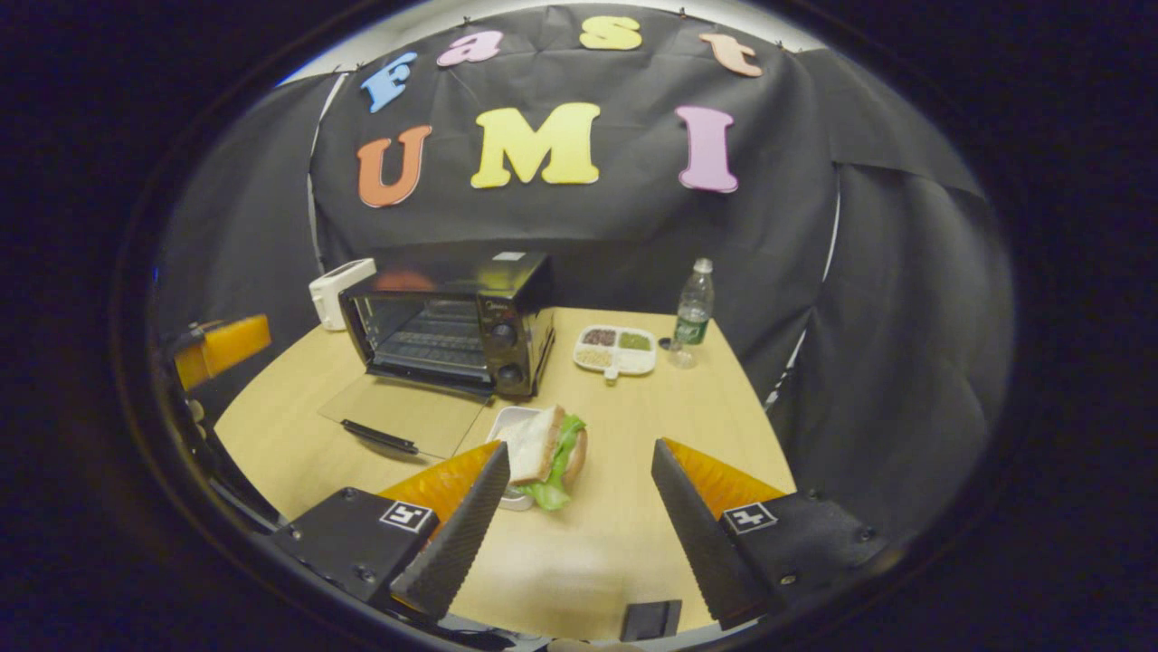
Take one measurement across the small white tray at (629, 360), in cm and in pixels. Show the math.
Real size ≈ 16.3 cm
Opposite edges: (575, 349), (656, 358)
Size in pixels = √((656 - 575)² + (358 - 349)²) = 81 px
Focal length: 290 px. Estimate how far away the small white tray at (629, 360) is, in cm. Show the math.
Depth = focal length × real size / size in pixels = 290 × 16.3 / 81 = 58.4 cm
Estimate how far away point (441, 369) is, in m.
0.460
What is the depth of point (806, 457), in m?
0.632
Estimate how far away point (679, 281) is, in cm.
74.6
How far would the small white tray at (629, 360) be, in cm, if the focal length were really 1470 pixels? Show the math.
Depth = focal length × real size / size in pixels = 1470 × 16.3 / 81 = 295.8 cm
